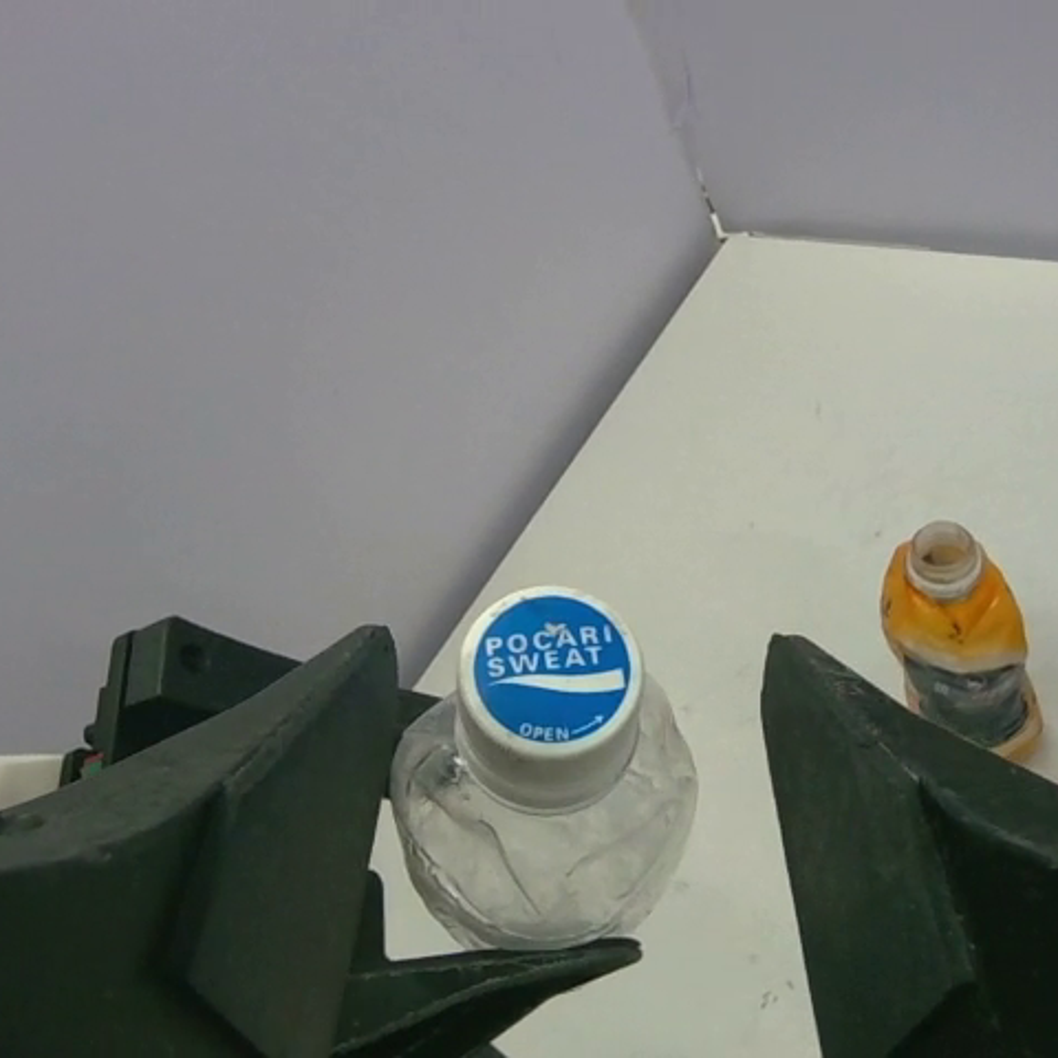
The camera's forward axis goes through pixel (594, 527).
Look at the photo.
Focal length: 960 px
- Tell me the x, y and z of the orange bottle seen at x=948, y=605 as seen from the camera, in meters, with x forward, y left, z up.
= [0.415, -0.154, -0.034]
